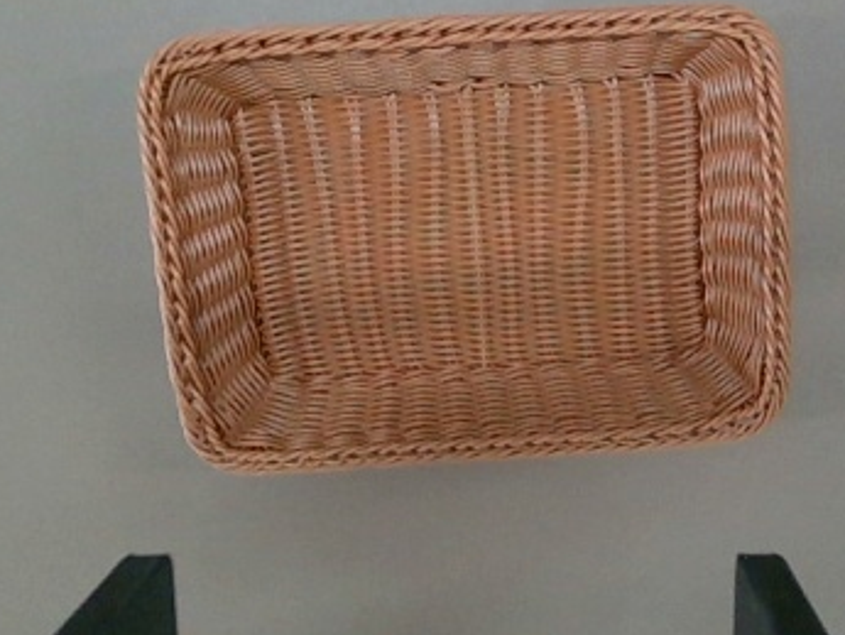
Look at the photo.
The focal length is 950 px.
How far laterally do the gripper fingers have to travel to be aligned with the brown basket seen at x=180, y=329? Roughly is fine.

Around 17 centimeters to the left.

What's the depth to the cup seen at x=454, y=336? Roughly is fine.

I don't see the cup anywhere in the frame.

